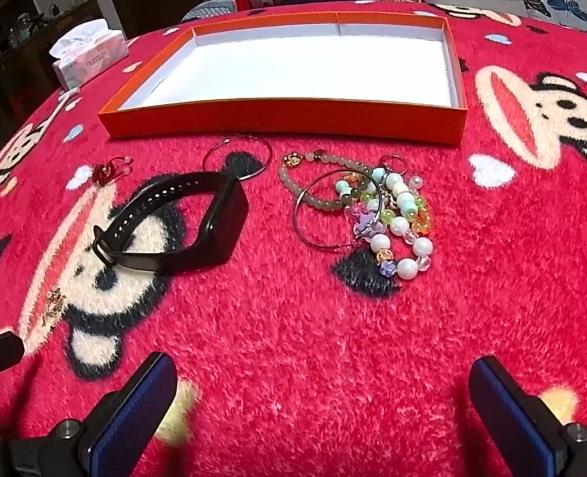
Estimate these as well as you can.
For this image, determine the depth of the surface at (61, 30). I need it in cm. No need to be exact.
162 cm.
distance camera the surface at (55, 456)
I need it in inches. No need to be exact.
2 in.
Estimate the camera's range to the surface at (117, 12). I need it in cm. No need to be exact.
192 cm.
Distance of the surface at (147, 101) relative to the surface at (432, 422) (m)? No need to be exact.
0.36 m.
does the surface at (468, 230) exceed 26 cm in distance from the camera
No.
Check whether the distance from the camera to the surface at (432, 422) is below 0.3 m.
Yes.
